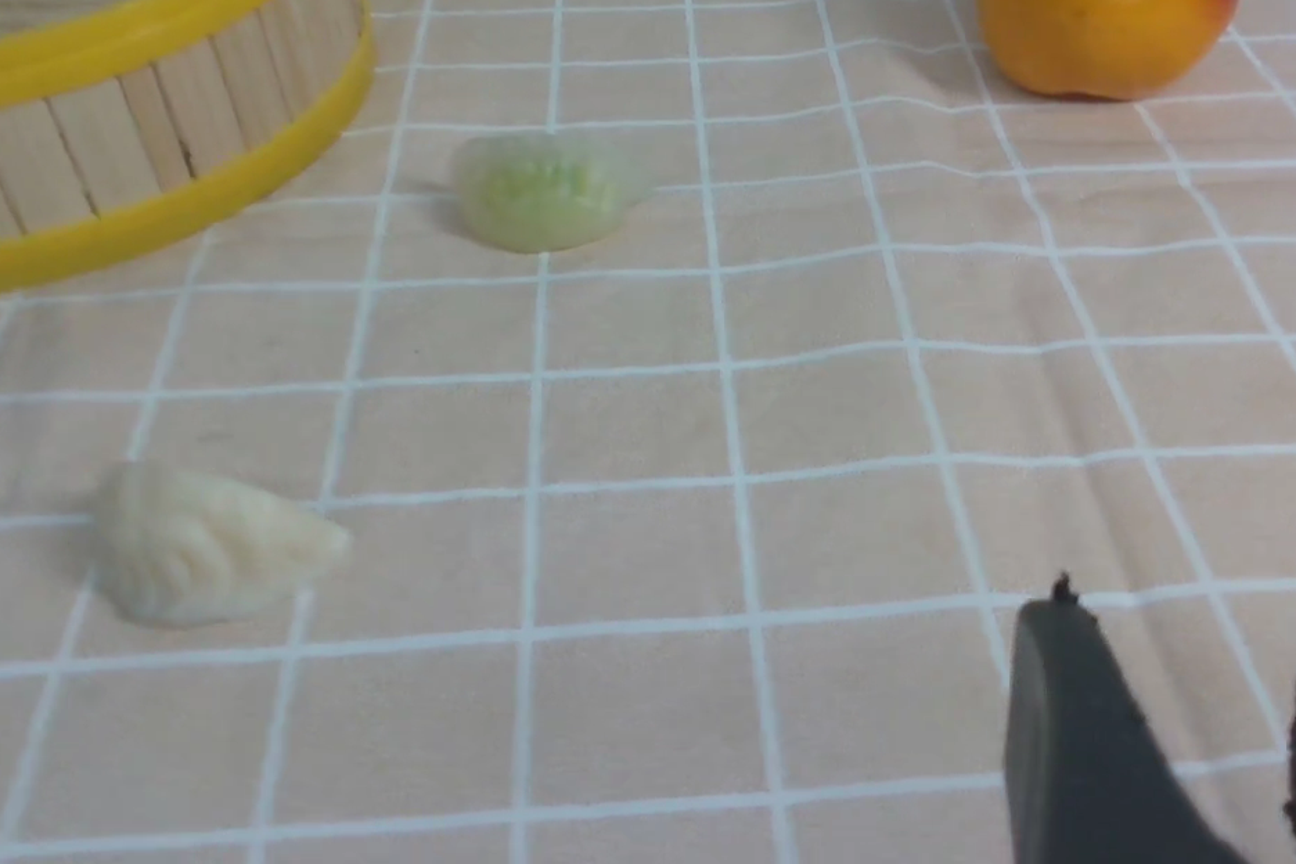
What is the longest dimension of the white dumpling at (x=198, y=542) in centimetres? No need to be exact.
5 centimeters
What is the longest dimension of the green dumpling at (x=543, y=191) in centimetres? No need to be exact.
6 centimeters
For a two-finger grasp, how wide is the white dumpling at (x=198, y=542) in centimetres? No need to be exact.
3 centimeters
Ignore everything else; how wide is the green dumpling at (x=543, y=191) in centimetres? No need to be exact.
3 centimeters
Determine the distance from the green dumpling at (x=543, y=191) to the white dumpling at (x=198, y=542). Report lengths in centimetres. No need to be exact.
14 centimeters
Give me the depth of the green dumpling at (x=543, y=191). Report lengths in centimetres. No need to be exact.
35 centimeters
